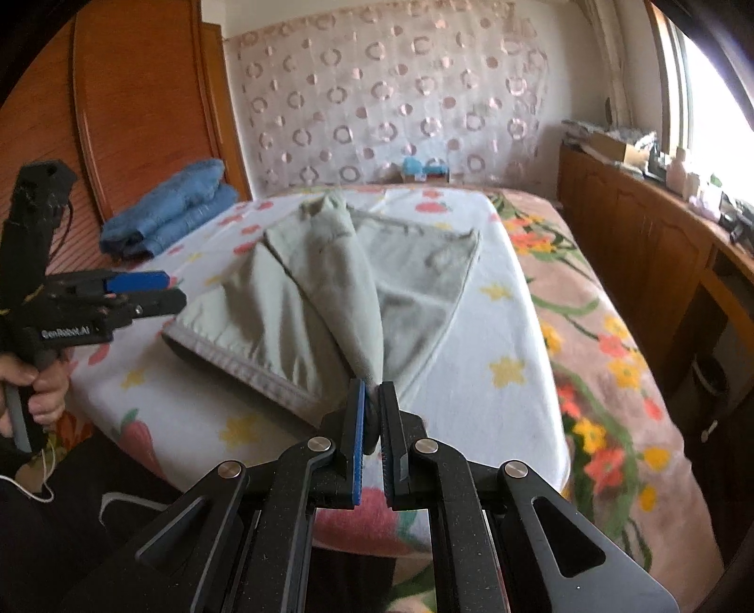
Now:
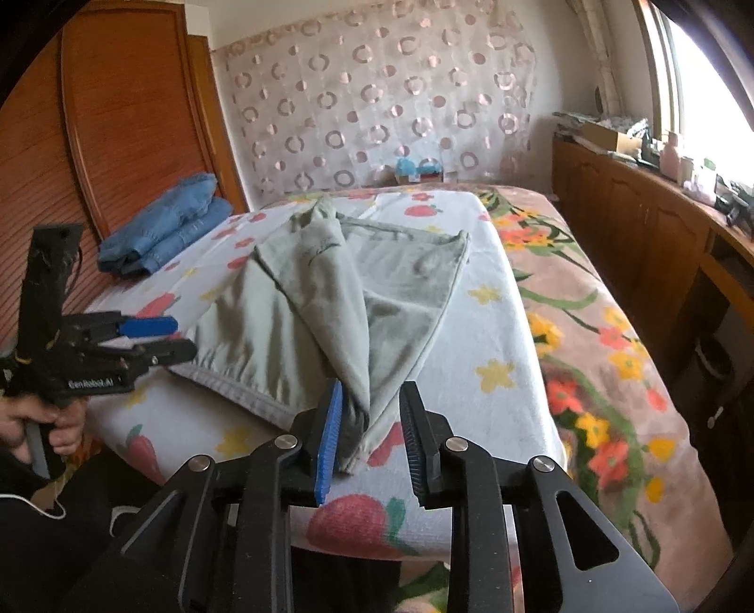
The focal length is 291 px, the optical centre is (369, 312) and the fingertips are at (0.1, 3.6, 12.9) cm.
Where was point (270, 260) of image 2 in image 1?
[279, 246]
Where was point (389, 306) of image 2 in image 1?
[402, 298]
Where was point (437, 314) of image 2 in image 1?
[450, 308]
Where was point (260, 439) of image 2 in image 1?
[268, 427]
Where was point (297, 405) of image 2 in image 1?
[315, 391]
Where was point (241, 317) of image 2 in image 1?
[250, 299]
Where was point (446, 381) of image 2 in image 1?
[458, 376]
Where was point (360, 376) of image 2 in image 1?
[372, 363]
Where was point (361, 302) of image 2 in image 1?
[373, 291]
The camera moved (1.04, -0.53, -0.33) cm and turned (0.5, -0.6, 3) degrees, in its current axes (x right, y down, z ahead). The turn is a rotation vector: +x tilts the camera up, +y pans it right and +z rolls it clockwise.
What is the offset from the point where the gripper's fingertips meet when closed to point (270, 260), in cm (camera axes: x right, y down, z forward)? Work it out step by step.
Same point in image 1: (279, 246)
Lens distortion: small
Without the rotation = (279, 246) rotated by (-0.5, 0.6, -3) degrees = (279, 254)
Shift in x = 279 - 270 = 9 px, too small to triangulate
Estimated depth ~ 28.2 cm
Right of the camera ~ -10.2 cm
Down from the camera ~ -5.3 cm
From the fingertips = (right, down, depth) - fingertips = (-10.2, -5.3, 28.2) - (0.1, 3.6, 12.9) = (-10.3, -8.9, 15.3) cm
If I closed now, would that point be between the fingertips? no
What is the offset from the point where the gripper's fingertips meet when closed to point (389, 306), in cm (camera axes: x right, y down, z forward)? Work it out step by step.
Same point in image 1: (402, 298)
Lens distortion: small
Without the rotation = (402, 298) rotated by (-0.5, 0.6, -3) degrees = (404, 299)
Shift in x = 404 - 389 = 15 px
Pixels from centre = 404 - 369 = 35 px
Depth = (focal length * move right - pixels from centre * move ahead) / shift = (291 * 1.04 - 35 * (-0.33)) / 15 = (302.64 - (-11.55)) / 15 = 314.19 / 15 = 20.9 cm
Right of the camera = (x - centre x) * depth / focal length = (389 - 369) * 20.9 / 291 = 1.4 cm
Down from the camera = (y - centre y) * depth / focal length = (306 - 312) * 20.9 / 291 = -0.4 cm
From the fingertips = (right, down, depth) - fingertips = (1.4, -0.4, 20.9) - (0.1, 3.6, 12.9) = (1.3, -4.0, 8.0) cm
If I closed now, would that point be between the fingertips? no
